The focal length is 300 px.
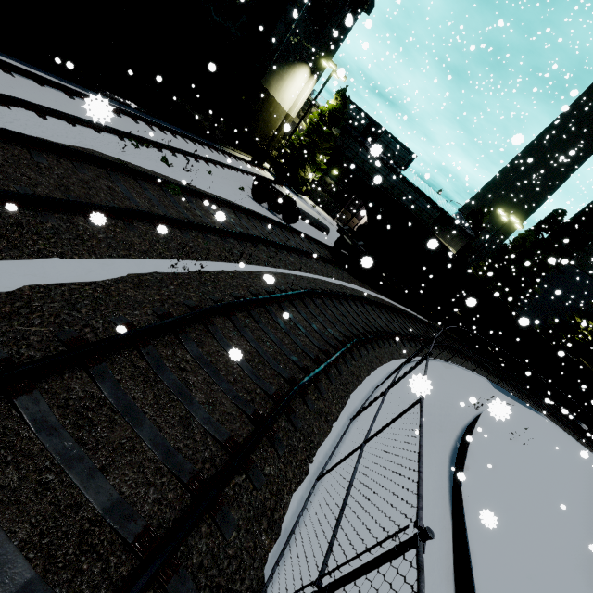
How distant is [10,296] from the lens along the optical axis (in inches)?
139

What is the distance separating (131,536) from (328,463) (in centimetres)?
308

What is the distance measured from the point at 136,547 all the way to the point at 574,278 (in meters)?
48.7

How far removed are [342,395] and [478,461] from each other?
16.3 feet

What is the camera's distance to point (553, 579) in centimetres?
617

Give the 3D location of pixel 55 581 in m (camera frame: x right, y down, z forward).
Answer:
(-1.71, 2.02, 2.10)

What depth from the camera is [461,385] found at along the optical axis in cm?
1412

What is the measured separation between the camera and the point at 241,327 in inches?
231

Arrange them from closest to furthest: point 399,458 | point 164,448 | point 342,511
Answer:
1. point 342,511
2. point 164,448
3. point 399,458

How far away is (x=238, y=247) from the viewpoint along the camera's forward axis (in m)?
8.99

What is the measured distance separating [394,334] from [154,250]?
9457 mm

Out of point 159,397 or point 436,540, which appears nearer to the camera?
point 159,397

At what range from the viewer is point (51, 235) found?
4.59m

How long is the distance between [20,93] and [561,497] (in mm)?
20466

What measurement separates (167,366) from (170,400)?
54cm

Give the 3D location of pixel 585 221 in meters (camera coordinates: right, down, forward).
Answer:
(30.92, -7.99, 31.77)

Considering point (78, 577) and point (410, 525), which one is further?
point (410, 525)

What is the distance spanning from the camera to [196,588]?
8.46 ft

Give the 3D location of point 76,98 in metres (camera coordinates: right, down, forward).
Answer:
(-7.15, -6.43, 9.63)

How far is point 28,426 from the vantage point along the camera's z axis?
2650 mm

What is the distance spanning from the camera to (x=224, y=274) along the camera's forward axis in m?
7.32

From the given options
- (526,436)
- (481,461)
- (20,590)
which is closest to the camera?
(20,590)

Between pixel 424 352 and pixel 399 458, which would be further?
pixel 424 352
